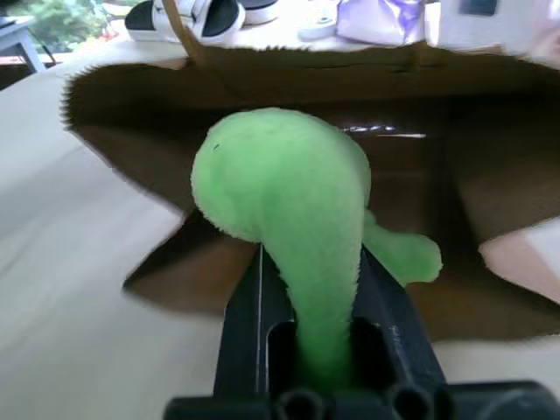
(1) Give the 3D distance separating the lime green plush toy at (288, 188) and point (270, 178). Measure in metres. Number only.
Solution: 0.005
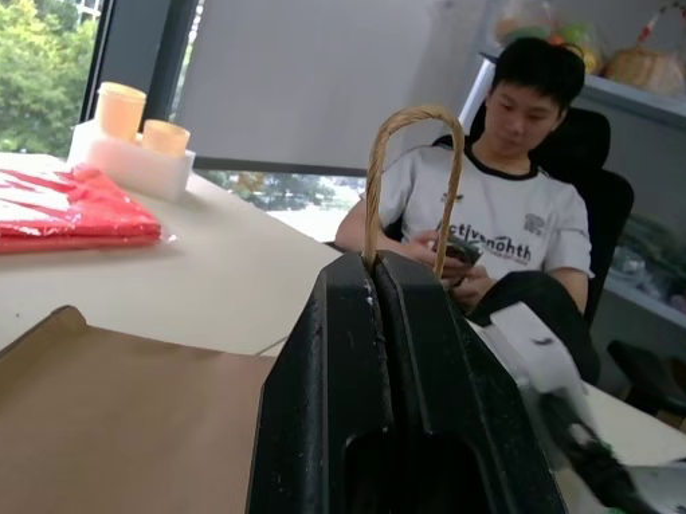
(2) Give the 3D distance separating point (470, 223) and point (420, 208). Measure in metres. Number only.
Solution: 0.096
